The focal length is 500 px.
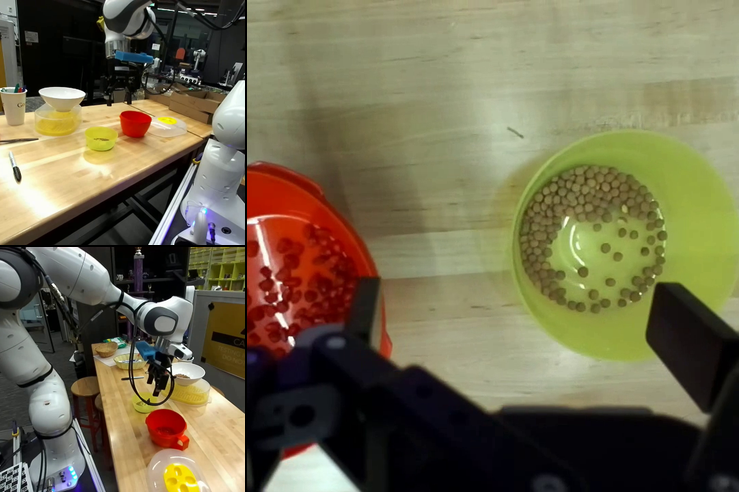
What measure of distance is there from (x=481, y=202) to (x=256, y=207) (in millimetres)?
132

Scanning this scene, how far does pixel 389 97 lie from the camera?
0.952ft

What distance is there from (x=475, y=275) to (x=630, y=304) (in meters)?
0.094

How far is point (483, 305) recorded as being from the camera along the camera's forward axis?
1.011ft

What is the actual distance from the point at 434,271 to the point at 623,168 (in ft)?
0.415

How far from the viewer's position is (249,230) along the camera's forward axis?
28.5 cm

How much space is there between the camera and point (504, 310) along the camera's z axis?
0.310 metres

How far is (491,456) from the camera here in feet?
0.245

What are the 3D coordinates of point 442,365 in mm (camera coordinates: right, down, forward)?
(-32, 74, 308)

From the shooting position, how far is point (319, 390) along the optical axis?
10.8cm

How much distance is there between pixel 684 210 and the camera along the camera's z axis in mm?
301

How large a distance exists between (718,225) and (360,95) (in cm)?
21.1

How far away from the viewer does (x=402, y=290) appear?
30.1 cm

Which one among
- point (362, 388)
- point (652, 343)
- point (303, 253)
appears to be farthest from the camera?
point (303, 253)

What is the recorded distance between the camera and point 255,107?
0.280 metres

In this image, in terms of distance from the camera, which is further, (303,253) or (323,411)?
(303,253)

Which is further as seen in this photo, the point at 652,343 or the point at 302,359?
the point at 652,343

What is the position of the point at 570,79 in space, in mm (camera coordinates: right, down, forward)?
(45, -98, 304)

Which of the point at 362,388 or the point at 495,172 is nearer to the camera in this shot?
the point at 362,388

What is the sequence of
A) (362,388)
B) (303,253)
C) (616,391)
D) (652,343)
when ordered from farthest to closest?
(616,391) → (303,253) → (652,343) → (362,388)

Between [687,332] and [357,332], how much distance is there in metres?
0.091

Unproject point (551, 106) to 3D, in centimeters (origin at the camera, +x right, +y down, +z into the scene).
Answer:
(3.3, -8.3, 30.3)
